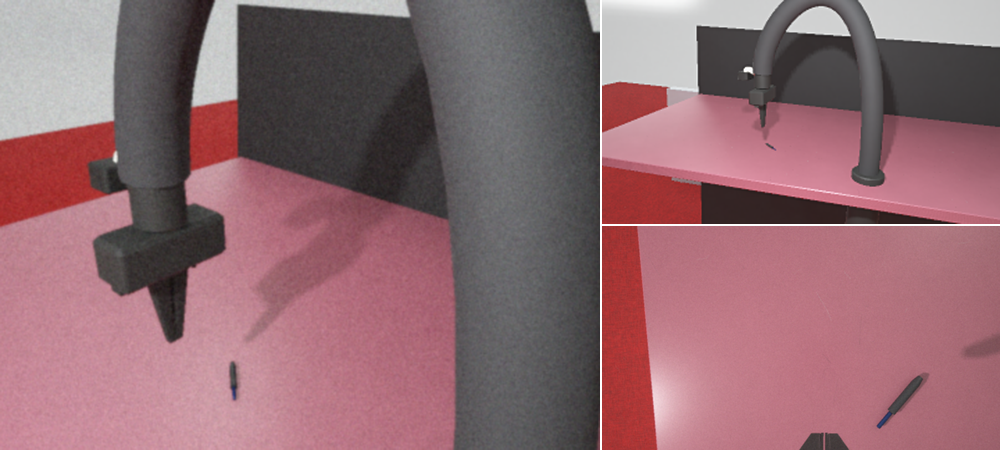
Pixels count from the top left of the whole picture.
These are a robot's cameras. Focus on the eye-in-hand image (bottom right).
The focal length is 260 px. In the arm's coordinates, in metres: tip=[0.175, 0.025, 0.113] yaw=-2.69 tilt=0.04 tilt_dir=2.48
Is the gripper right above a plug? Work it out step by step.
Plug: at (901, 399)
Spot straight below the gripper: (822, 396)
Gap right in the picture ≈ 0.070 m
Gap up in the picture ≈ -0.001 m
Picture right, in the arm's axes = (cos(yaw), sin(yaw)) = (cos(-2.69), sin(-2.69)) = (-0.900, -0.436)
Picture up, in the arm's axes = (-sin(yaw), cos(yaw)) = (0.436, -0.900)
Move = gap right * picture right + gap up * picture up = 0.070 * (-0.900, -0.436) + (-0.001) * (0.436, -0.900) = (-0.063, -0.030) m
New position = tip + move = (0.175, 0.025) + (-0.063, -0.030) = (0.112, -0.005) m
Distance to move = sqrt((-0.063)^2 + (-0.030)^2) = 0.070 m
Lined up (within 0.02 m)? 0.070 >= 0.02, so no
